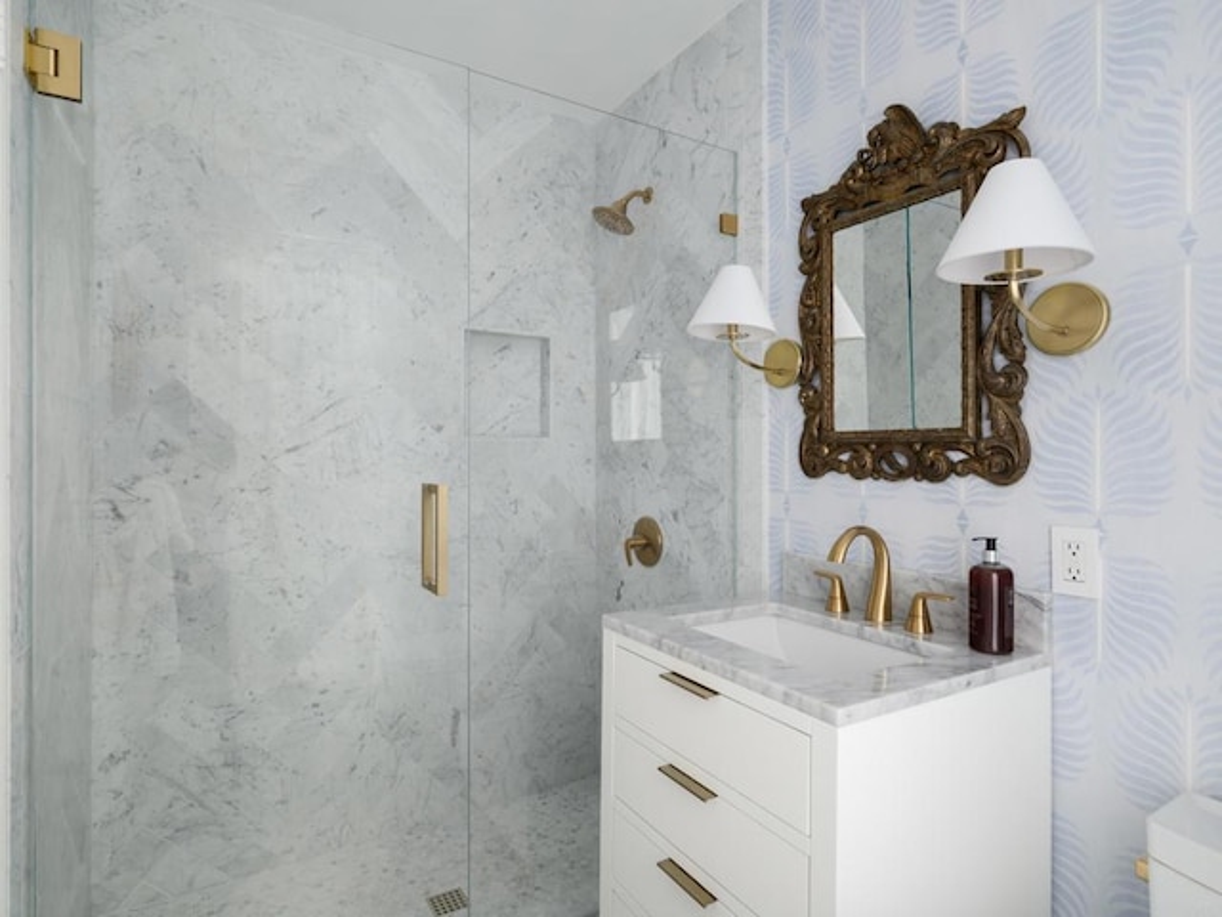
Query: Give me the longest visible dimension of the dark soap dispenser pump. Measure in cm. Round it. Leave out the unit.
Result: 19
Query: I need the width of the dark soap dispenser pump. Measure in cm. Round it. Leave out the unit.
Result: 7
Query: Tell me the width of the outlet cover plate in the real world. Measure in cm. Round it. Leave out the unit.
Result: 8
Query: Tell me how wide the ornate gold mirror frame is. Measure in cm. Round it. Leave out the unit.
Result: 41
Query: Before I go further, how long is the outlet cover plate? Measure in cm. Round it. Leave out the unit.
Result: 12
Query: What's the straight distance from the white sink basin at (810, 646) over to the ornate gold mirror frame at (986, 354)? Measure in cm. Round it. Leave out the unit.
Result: 63
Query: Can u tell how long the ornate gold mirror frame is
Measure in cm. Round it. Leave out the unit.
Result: 71
